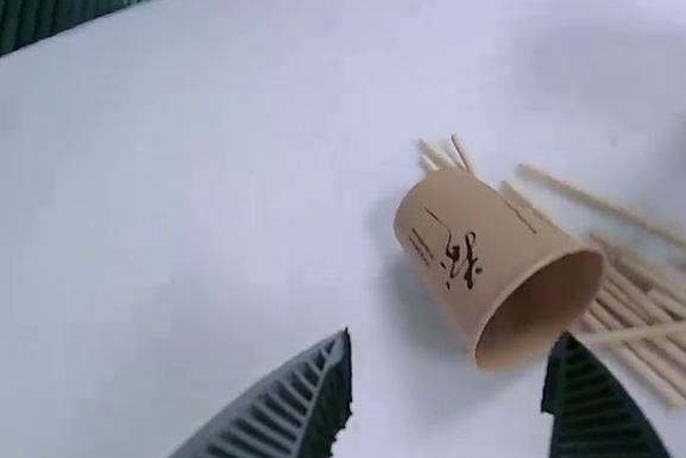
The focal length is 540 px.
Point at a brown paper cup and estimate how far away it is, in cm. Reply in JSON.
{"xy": [511, 278], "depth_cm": 20.0}
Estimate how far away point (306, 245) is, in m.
0.329
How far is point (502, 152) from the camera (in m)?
0.310
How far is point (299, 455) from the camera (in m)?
0.093
